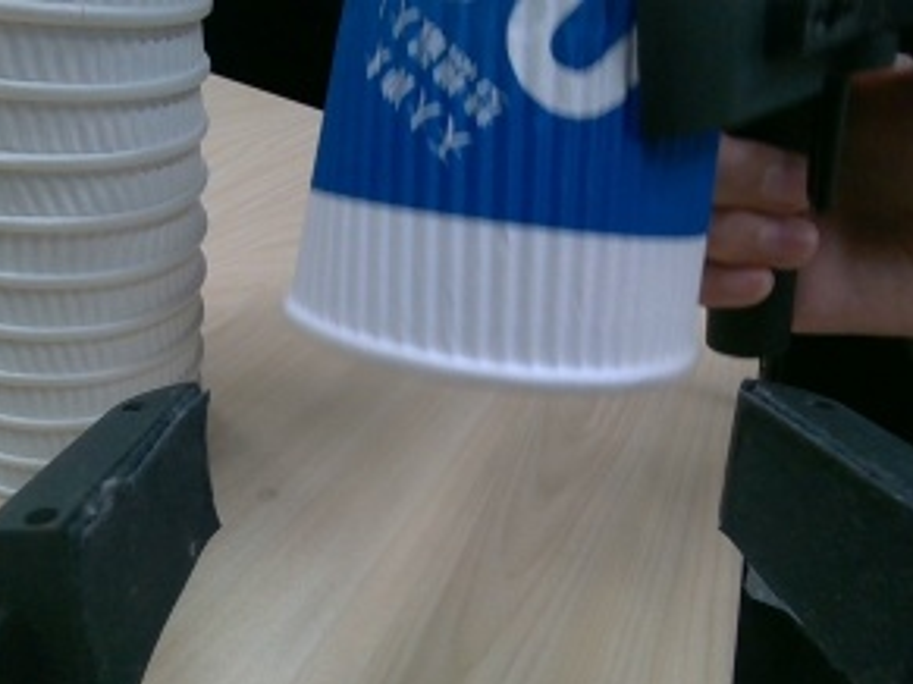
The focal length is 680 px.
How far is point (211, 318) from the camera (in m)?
0.297
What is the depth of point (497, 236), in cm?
9.4
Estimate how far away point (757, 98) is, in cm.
9.2
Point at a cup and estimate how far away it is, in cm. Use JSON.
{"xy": [522, 189], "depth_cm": 9.2}
